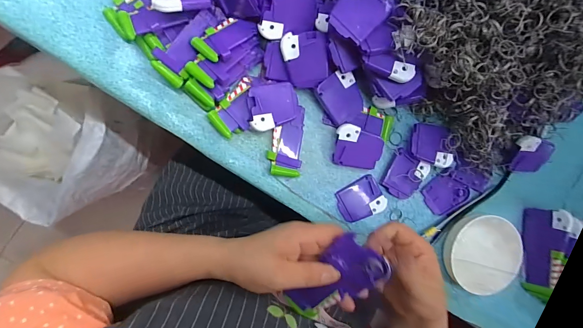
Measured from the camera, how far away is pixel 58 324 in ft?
0.818

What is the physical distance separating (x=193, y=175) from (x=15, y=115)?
0.498 m

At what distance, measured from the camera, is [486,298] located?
0.455 m

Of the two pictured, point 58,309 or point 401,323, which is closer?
point 58,309

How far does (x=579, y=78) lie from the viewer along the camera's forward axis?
1.064 ft

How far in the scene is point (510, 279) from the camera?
0.452 m

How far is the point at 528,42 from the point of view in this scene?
0.311 m

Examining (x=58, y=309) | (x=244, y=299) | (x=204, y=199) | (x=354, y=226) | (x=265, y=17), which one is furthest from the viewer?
(x=204, y=199)

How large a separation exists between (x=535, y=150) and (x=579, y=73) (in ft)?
0.442

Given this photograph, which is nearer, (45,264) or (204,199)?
(45,264)

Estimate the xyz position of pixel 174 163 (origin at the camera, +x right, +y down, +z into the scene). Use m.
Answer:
(-0.215, -0.001, 0.589)

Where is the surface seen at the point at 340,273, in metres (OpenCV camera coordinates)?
(0.046, 0.103, 0.300)

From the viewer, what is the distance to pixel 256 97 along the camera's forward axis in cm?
37.1

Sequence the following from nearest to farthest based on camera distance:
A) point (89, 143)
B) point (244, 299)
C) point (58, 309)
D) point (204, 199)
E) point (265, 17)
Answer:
1. point (58, 309)
2. point (244, 299)
3. point (265, 17)
4. point (204, 199)
5. point (89, 143)

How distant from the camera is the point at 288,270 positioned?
0.960ft

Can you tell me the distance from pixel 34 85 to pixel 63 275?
641 mm

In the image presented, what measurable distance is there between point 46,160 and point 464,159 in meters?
0.862

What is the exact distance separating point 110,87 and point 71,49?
0.188 ft

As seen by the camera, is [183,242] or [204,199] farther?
[204,199]

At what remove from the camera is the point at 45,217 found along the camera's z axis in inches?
26.16

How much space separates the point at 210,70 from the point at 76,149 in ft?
1.594

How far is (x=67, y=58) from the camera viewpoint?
14.31 inches

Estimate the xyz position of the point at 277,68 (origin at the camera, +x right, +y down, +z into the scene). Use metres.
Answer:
(-0.017, -0.114, 0.381)
